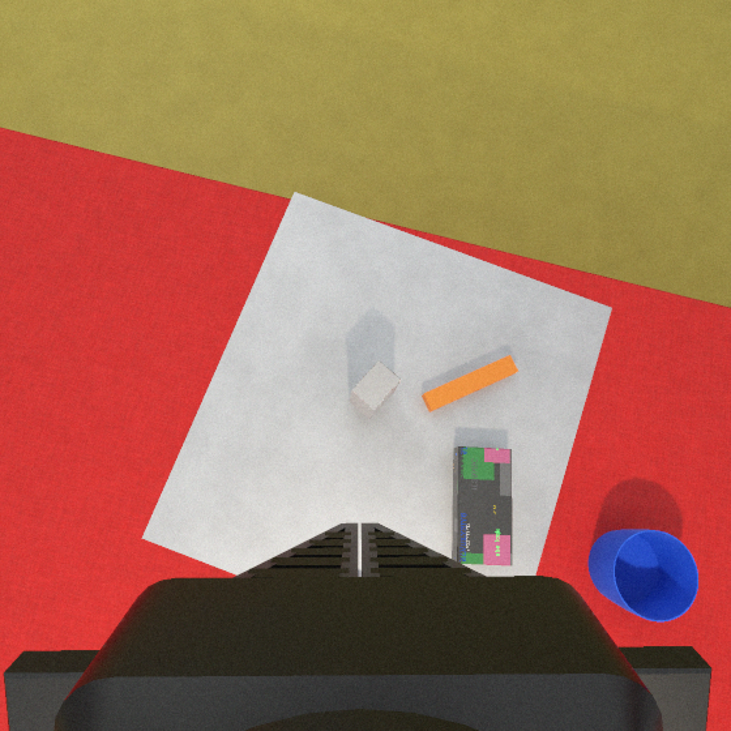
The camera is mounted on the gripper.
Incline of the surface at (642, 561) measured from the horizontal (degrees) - 0 deg
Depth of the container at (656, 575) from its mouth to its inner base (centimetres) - 5.0 centimetres
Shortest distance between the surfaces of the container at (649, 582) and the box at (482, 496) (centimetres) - 7.1 centimetres
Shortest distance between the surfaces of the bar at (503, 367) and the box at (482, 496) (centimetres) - 3.8 centimetres
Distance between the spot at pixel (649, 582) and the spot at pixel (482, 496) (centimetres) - 16.6 centimetres
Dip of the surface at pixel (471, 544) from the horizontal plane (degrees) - 0 deg
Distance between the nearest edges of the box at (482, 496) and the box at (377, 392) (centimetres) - 7.3 centimetres
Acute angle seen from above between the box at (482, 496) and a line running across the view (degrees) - 87 deg
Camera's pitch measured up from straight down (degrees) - 13 deg
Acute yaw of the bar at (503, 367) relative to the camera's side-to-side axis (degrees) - 24 deg
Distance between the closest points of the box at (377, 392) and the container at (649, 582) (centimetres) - 21.6 centimetres
